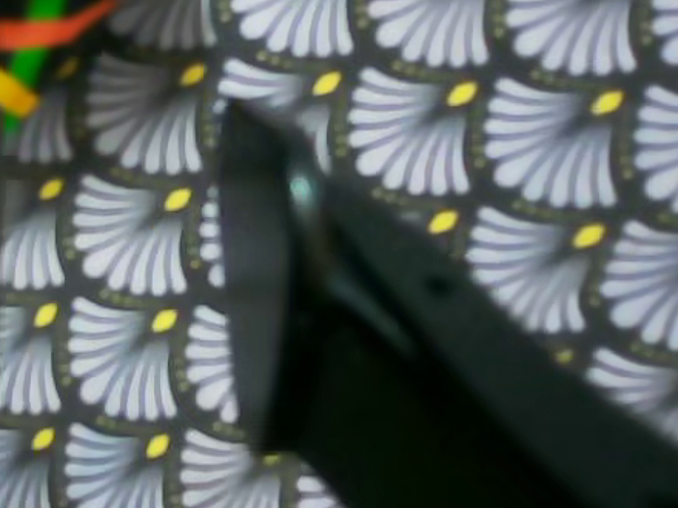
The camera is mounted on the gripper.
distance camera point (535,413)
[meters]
0.071 m
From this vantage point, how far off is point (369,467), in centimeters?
9.1 cm
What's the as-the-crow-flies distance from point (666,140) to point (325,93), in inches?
2.6 in
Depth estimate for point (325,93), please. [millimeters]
179 mm
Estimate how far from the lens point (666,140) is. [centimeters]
18.9 cm
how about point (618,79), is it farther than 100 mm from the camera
yes
